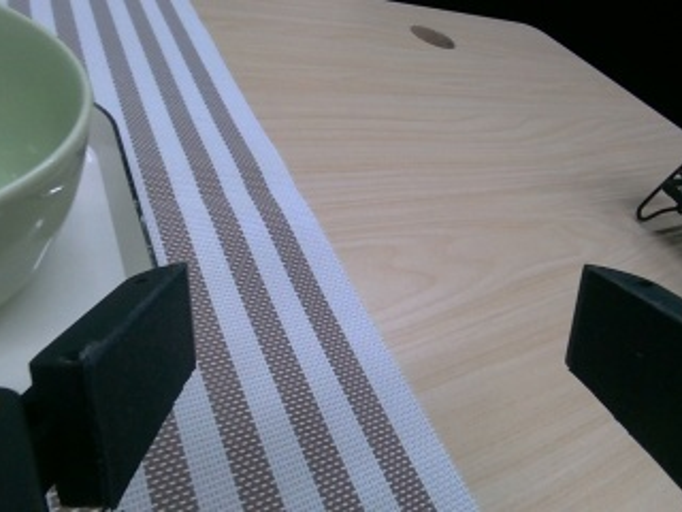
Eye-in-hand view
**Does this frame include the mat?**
yes

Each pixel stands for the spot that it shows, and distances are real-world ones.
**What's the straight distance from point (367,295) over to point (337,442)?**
The direct distance between point (367,295) and point (337,442) works out to 0.067 metres.

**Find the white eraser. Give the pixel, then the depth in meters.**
I can't answer that: there isn't a white eraser in the photo.

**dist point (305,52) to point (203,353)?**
The actual distance between point (305,52) and point (203,353) is close to 0.273 metres.

